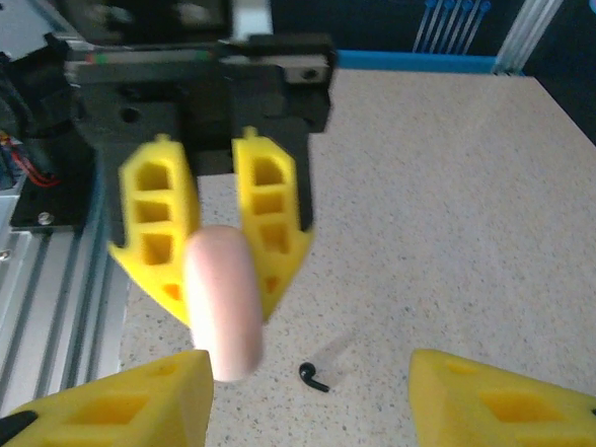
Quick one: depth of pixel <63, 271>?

I'd estimate 39.3 centimetres.

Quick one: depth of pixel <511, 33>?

I'd estimate 77.6 centimetres.

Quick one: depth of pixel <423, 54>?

I'd estimate 78.3 centimetres.

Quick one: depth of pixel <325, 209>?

I'd estimate 48.5 centimetres.

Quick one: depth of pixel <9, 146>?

I'd estimate 41.3 centimetres.

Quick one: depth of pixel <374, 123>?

I'd estimate 60.7 centimetres.

